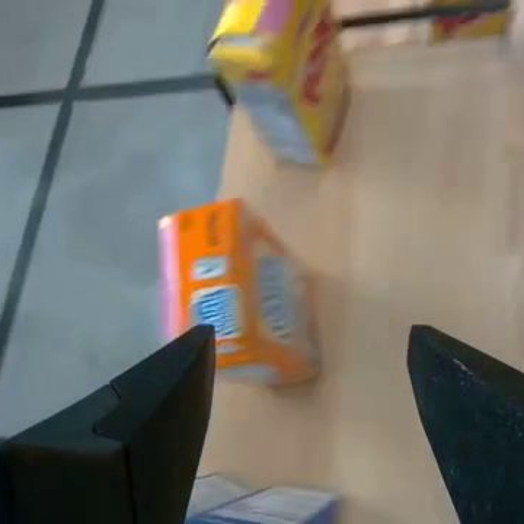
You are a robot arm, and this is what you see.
1. Distance the end effector must still advance to draw even with the yellow cereal box at (x=274, y=51)? No need to be exact. Tell me briefly.
The yellow cereal box at (x=274, y=51): 16 centimeters.
2. which way in the cam pic up or down so the jaws face the yellow cereal box at (x=274, y=51)
Answer in a sentence.
Go up to aim at the yellow cereal box at (x=274, y=51).
3. How big is the sideways gap from the hand to the yellow cereal box at (x=274, y=51), and which way? No need to be exact. Answer in a sentence.
It's 1 centimeter left.
